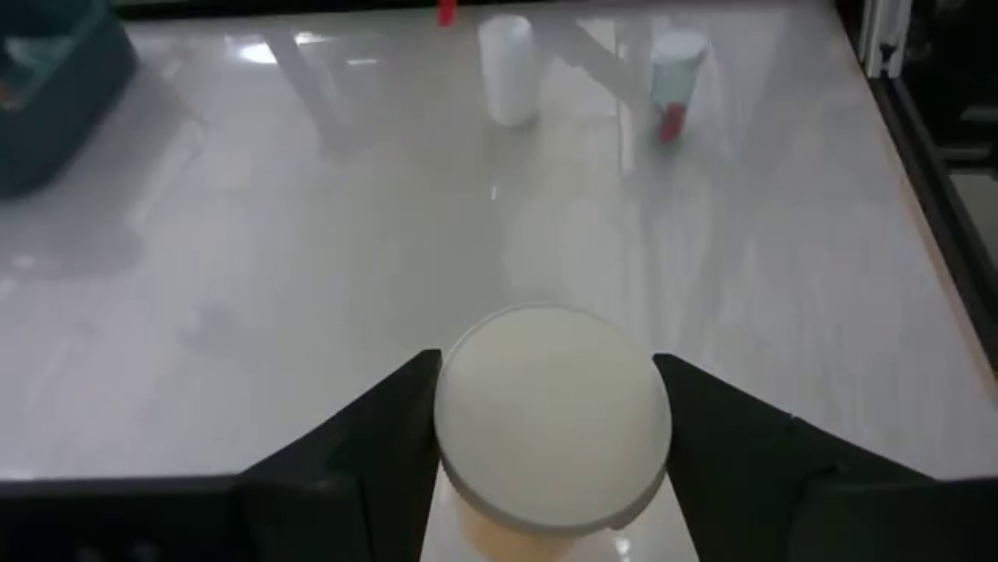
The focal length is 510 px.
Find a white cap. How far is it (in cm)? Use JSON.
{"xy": [452, 422], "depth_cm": 9.3}
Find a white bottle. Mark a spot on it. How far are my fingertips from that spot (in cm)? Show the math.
Where the fingertips would meet: pixel (550, 374), depth ≈ 11.0 cm
White bottle: pixel (507, 71), depth ≈ 30.5 cm
Ahead = object depth − fingertip depth = 30.5 − 11.0 = 19.5 cm
Right of the fingertips ≈ -0.8 cm
Down from the fingertips ≈ -14.9 cm
Straight-line distance = √(ahead² + right² + down²) = √(19.5² + (-0.8)² + (-14.9)²) = 24.6 cm
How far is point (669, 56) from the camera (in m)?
0.27
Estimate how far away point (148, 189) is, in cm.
34.5
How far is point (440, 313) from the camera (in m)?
0.27
